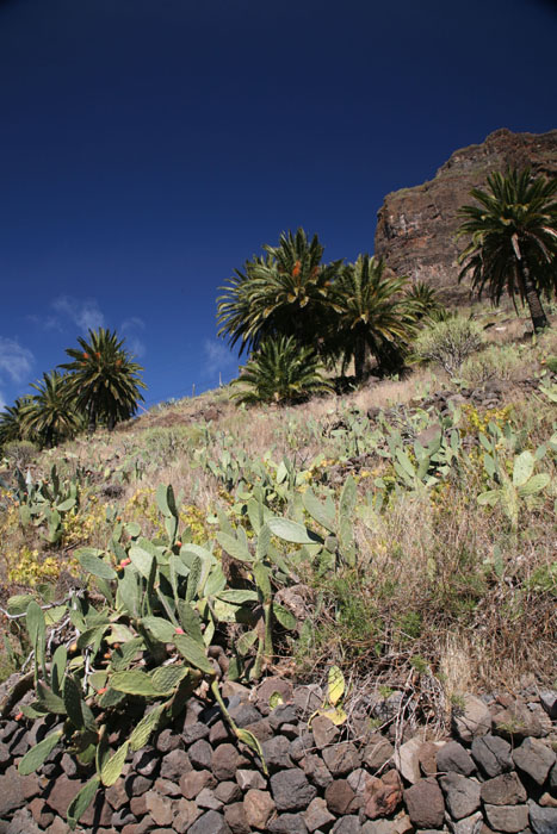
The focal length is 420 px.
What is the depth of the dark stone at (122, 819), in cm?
145.6
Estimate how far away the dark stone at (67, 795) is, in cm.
153.4
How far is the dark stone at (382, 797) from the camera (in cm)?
128.8
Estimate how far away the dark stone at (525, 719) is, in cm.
130.9
